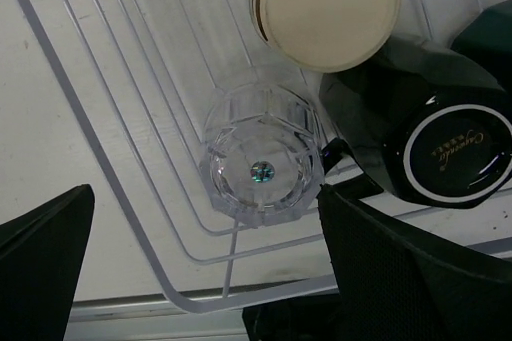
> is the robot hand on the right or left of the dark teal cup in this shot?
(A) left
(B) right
A
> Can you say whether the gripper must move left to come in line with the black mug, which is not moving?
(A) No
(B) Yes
A
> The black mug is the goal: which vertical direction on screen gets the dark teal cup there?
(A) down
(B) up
A
